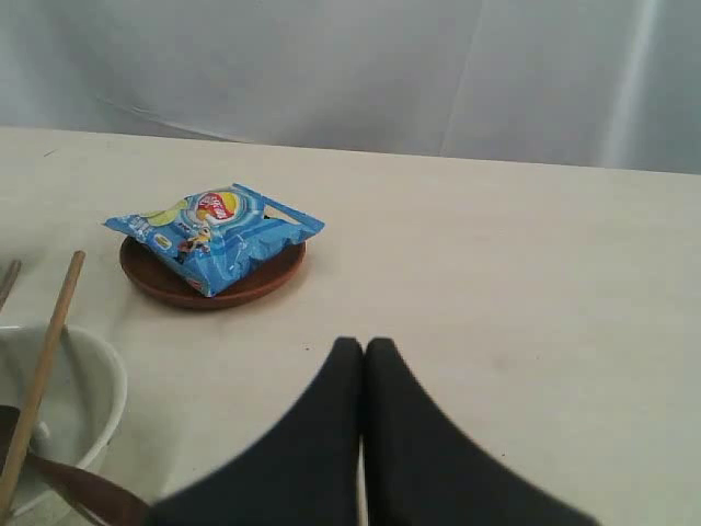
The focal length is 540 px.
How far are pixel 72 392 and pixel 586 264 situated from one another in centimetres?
42.8

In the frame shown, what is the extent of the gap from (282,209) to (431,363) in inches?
7.13

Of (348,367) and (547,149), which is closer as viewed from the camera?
(348,367)

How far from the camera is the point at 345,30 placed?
88.5 centimetres

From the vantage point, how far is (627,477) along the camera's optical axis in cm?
31.5

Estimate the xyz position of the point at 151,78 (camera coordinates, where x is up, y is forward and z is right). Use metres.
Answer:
(0.281, 0.939, -0.341)

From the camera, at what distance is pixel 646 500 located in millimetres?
304

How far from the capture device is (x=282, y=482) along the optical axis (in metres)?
0.063

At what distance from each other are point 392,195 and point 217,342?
28.2 centimetres

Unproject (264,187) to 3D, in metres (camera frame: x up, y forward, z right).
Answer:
(0.058, 0.589, -0.093)

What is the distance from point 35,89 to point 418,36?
65.6cm

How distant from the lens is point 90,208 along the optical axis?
1.727ft

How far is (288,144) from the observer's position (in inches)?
38.95

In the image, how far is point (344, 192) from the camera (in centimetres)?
59.2

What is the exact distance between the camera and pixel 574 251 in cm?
51.9

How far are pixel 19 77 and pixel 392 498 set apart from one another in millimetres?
1059

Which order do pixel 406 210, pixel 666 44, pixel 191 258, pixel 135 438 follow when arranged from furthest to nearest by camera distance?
pixel 666 44 → pixel 406 210 → pixel 191 258 → pixel 135 438

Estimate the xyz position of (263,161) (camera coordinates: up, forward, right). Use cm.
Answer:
(9.6, 64.8, -10.3)

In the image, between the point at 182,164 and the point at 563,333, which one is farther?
the point at 182,164

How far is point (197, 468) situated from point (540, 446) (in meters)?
0.201

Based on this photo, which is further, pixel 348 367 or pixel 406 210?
pixel 406 210

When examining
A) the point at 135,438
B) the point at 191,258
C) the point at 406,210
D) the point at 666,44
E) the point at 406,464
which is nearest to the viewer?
the point at 406,464

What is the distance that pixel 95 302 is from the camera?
0.407m
